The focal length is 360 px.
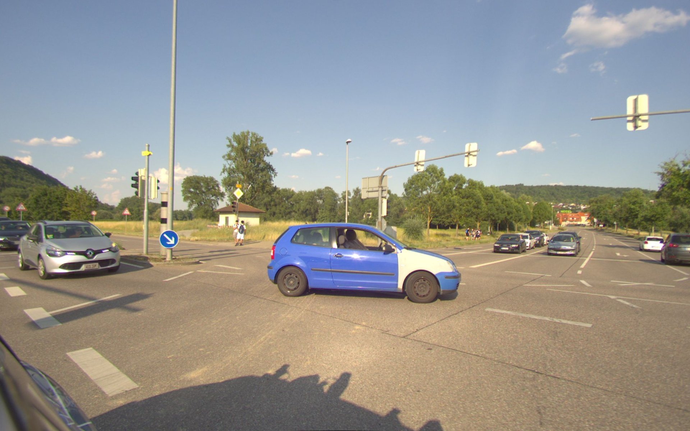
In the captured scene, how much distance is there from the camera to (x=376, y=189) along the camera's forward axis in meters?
25.6

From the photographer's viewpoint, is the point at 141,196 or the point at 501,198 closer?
the point at 141,196

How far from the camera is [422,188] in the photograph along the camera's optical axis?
39466 millimetres

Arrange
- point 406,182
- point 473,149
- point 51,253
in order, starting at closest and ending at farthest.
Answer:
point 51,253, point 473,149, point 406,182

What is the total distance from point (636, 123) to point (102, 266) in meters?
19.2

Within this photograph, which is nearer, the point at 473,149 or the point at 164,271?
the point at 164,271

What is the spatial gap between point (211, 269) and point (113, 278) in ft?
8.49

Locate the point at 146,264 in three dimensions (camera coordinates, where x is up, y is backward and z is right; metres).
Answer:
(-1.55, -11.38, -6.13)

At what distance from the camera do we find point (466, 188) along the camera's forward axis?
49.0 meters

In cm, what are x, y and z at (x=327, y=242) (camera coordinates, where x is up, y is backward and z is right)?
(-59, -764, -25)

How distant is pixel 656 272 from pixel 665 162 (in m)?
24.0

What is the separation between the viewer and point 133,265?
459 inches

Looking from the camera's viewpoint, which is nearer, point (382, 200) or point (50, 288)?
point (50, 288)

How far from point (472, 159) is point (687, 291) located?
1296cm

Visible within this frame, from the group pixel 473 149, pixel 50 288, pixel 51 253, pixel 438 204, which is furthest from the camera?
pixel 438 204

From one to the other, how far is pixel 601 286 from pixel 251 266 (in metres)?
10.2

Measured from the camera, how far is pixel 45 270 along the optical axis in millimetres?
9144

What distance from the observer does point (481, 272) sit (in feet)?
39.4

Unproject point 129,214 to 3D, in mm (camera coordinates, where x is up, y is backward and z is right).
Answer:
(20, -41888, -24521)

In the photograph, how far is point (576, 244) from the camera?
22910 mm

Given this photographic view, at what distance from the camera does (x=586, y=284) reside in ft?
31.4

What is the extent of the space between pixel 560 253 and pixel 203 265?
21.8 metres

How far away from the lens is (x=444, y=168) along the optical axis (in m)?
41.6
